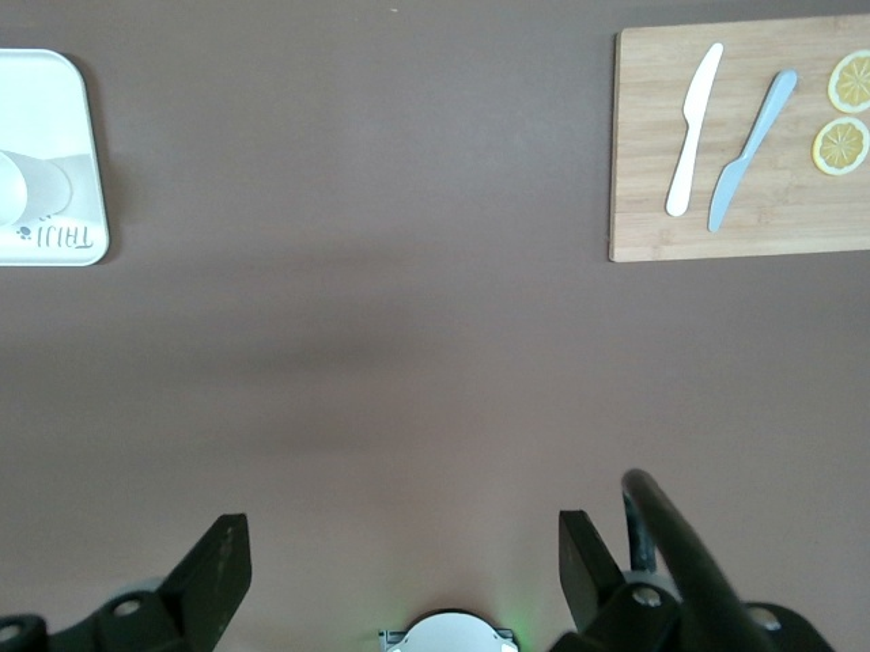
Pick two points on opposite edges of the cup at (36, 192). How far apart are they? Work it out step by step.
Physical size ≈ 6.2 cm
Opposite edges: (36, 158), (36, 218)
Size in pixels = 218 − 158 = 60 px
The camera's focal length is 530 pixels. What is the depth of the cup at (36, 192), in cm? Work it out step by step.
Distance from the camera = focal length × physical size ÷ size in pixels = 530 × 6.2 ÷ 60 = 54.8 cm
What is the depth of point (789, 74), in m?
0.548
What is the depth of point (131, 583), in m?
0.707
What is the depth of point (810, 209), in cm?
58.7
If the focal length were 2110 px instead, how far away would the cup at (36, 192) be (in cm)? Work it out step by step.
Distance from the camera = focal length × physical size ÷ size in pixels = 2110 × 6.2 ÷ 60 = 218.0 cm
